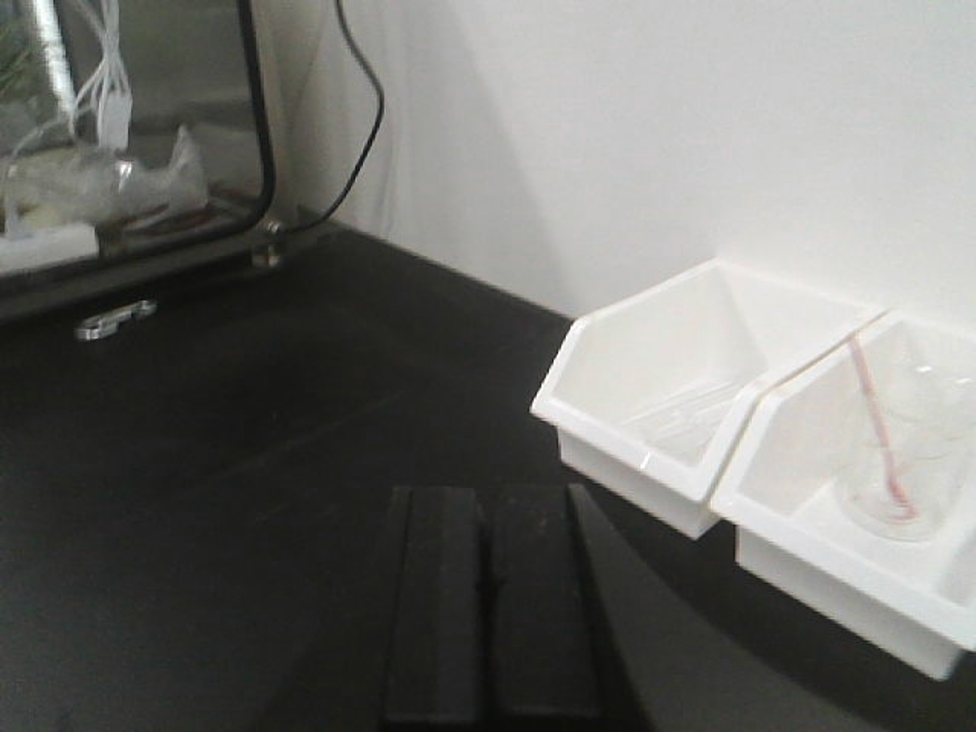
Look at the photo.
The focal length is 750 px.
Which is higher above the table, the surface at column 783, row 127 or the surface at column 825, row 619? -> the surface at column 783, row 127
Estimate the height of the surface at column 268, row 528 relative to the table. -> around 0.0 centimeters
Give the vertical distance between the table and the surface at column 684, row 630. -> around 30.3 centimeters
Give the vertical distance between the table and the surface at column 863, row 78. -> around 28.2 centimeters
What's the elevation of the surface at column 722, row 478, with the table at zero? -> around 7.1 centimeters
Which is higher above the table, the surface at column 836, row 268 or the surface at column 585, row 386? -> the surface at column 836, row 268
